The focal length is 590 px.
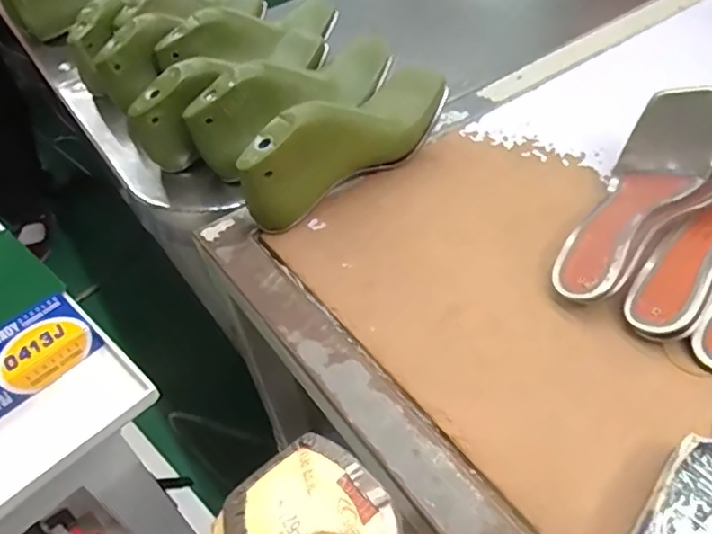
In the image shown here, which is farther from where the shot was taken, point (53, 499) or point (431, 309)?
point (53, 499)

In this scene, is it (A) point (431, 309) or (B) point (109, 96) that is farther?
(B) point (109, 96)

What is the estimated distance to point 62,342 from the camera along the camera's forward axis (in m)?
0.55

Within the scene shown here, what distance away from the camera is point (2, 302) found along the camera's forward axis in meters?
0.62

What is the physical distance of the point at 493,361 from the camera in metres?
0.40

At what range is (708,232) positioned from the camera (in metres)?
0.44

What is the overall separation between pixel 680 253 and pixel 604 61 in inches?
13.29

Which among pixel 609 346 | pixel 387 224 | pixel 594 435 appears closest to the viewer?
pixel 594 435

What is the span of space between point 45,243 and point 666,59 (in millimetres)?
1505

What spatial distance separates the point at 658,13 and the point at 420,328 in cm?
59.4

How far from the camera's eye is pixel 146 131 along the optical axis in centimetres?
56.1

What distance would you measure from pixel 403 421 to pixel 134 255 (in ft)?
4.27

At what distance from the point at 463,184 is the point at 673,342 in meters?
0.23

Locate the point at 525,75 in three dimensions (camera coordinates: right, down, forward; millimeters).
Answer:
(193, -217, 666)

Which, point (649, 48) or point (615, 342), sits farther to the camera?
point (649, 48)

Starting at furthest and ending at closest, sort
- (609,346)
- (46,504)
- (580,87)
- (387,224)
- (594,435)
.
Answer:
(580,87) → (46,504) → (387,224) → (609,346) → (594,435)

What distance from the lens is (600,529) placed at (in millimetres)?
325

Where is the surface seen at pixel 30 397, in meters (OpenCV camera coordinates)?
(-0.294, 0.118, 0.540)

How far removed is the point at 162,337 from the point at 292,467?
1.41 m

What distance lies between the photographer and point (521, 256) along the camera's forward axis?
1.536 ft

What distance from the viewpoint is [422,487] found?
346 millimetres

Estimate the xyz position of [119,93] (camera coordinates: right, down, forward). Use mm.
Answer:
(-267, -195, 672)

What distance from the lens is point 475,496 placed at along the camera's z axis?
0.34m
